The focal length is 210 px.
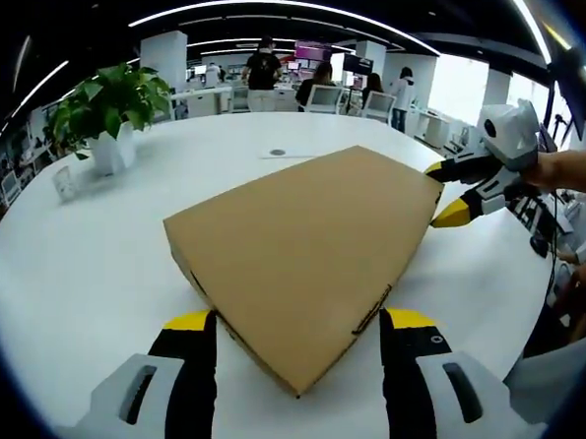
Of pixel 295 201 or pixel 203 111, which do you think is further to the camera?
pixel 203 111

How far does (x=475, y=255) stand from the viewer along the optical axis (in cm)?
25.0

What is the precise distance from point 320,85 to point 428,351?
2.661 meters

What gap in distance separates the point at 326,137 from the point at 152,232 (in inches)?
22.32

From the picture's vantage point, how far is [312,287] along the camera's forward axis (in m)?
0.104

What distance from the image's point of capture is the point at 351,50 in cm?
517.1

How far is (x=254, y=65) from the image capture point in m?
2.122

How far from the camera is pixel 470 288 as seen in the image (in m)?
0.201

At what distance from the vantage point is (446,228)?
0.303 metres

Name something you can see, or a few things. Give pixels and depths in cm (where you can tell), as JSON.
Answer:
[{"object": "white table", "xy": [95, 272]}, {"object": "potted plant", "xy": [109, 108]}, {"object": "closed brown cardboard shoe box", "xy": [293, 252], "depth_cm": 12.3}, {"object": "cable port", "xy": [278, 151]}]

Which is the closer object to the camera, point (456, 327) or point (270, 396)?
point (270, 396)

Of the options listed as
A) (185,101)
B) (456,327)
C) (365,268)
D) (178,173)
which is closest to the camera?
(365,268)

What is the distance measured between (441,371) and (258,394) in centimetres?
14.4

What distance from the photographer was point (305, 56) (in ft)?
8.266

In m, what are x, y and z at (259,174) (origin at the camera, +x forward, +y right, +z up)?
(0.400, -0.066, 0.088)

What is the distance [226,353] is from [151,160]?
20.99 inches

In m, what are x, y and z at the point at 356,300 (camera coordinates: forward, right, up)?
(0.099, 0.032, -0.042)

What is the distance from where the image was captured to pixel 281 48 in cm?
483.6
